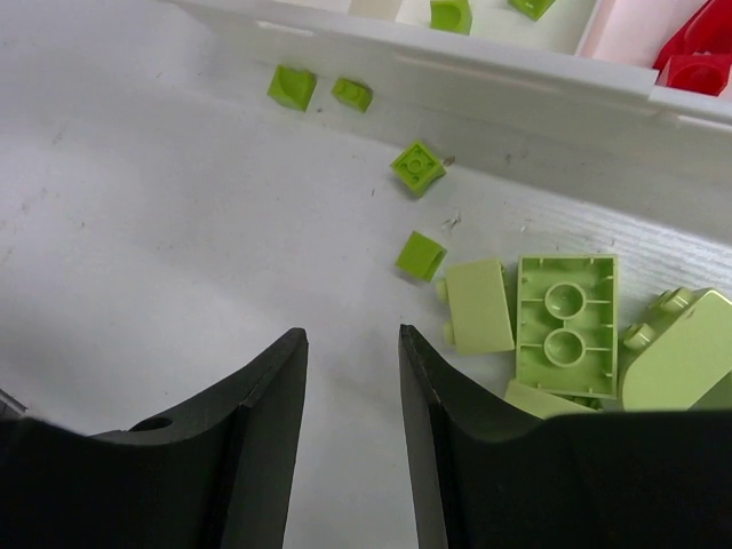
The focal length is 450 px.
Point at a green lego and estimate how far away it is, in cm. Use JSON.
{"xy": [567, 294], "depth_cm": 15.4}
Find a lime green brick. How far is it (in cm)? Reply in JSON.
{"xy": [293, 86], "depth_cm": 21.4}
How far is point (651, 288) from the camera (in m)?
0.163
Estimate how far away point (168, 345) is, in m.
0.237
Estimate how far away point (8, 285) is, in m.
0.286
